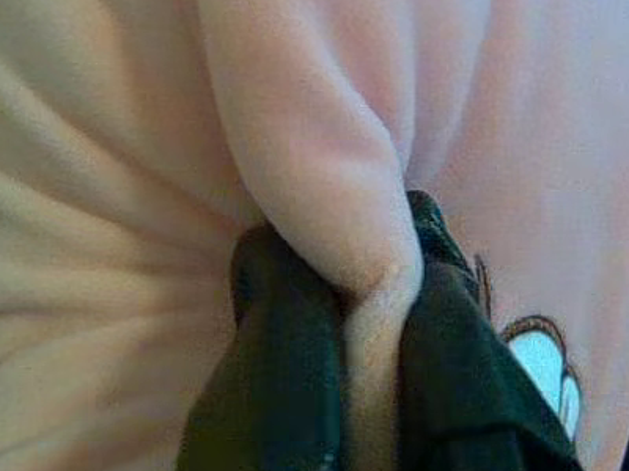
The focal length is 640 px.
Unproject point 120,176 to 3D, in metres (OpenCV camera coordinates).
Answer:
(-0.030, -0.009, 0.097)

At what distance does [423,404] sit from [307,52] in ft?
0.135

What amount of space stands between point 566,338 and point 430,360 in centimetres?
8.2

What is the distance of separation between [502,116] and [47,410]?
3.46 inches

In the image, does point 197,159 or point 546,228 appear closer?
point 197,159

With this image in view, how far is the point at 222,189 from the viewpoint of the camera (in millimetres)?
93

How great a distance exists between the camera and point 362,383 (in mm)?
68

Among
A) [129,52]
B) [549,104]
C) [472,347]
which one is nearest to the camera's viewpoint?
[472,347]

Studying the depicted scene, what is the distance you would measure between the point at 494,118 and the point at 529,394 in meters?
0.058

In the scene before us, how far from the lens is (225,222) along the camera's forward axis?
96 millimetres

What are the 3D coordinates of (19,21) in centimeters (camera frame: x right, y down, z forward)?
(-4.4, -3.2, 9.3)

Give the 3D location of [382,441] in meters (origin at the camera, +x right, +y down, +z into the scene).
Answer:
(0.007, 0.021, 0.067)

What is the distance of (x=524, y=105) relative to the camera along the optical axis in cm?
11.5

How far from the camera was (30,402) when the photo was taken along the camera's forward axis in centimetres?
9.5

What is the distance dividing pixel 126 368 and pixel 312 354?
0.148ft

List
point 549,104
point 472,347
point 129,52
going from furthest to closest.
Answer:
point 549,104
point 129,52
point 472,347

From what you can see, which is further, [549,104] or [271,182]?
[549,104]

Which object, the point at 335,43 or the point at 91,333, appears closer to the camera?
the point at 335,43

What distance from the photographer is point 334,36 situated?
7.8 centimetres

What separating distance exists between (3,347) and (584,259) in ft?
0.367

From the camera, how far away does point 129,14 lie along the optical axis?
0.086 metres

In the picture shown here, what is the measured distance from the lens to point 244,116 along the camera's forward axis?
0.250 ft

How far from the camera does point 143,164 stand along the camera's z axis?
0.311 feet
